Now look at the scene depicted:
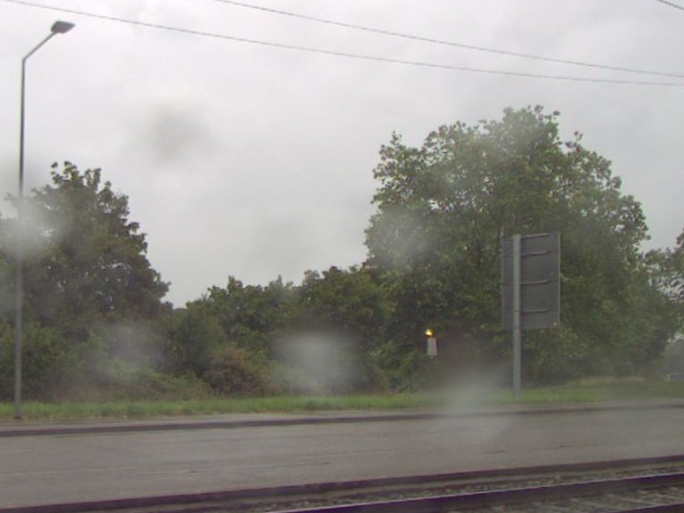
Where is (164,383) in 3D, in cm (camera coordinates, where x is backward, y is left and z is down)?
(-2984, 574, 390)

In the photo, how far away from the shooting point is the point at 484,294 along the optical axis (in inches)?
2120

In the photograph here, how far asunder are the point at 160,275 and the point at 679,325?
27.9 metres

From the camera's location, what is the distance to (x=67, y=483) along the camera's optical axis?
10110mm

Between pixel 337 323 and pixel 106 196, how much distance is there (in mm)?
10565

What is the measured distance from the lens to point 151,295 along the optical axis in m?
35.7

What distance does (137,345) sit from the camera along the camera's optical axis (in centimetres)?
3285

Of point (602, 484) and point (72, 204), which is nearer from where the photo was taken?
point (602, 484)

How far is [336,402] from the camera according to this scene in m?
28.2

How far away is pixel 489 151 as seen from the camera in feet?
179

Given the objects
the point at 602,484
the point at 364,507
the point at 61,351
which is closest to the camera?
the point at 364,507

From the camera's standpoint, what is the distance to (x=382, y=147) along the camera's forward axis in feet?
195

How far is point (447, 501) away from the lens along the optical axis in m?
10.3

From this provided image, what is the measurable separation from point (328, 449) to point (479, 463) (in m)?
3.25

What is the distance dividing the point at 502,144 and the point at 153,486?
47126mm

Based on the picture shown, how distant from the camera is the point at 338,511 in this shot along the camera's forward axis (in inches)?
367

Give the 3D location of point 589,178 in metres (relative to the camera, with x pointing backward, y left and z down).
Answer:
(-61.43, -14.58, -4.40)

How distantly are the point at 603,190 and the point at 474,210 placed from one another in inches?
321

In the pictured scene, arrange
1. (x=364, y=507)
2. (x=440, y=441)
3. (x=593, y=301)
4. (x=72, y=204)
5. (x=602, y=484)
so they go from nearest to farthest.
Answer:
1. (x=364, y=507)
2. (x=602, y=484)
3. (x=440, y=441)
4. (x=72, y=204)
5. (x=593, y=301)

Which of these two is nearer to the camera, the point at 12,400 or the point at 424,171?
the point at 12,400

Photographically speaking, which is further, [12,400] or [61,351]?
[61,351]

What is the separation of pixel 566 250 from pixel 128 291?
2941 cm

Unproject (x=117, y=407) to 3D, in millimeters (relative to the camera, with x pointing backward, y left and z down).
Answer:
(-23359, 5722, 3680)
